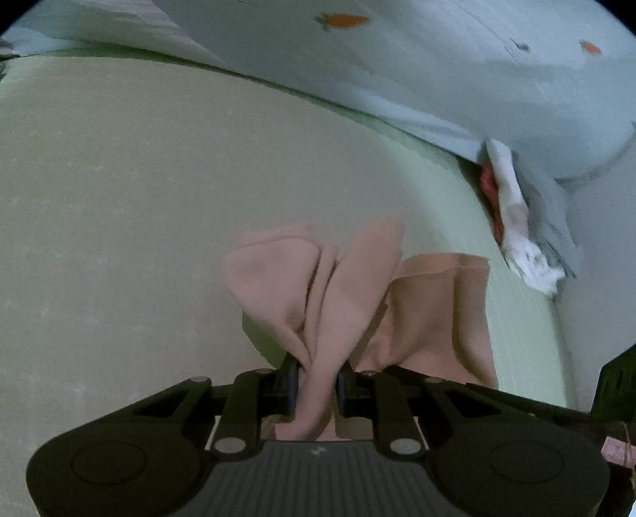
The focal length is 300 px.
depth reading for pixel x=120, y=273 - 19 centimetres
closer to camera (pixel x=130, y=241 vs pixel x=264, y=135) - pixel x=130, y=241
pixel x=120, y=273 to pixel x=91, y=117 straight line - 22 centimetres
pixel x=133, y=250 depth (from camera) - 20 centimetres
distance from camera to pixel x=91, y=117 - 22 centimetres
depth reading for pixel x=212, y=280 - 22 centimetres
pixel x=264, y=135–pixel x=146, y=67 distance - 24 centimetres
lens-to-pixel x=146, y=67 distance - 29 centimetres
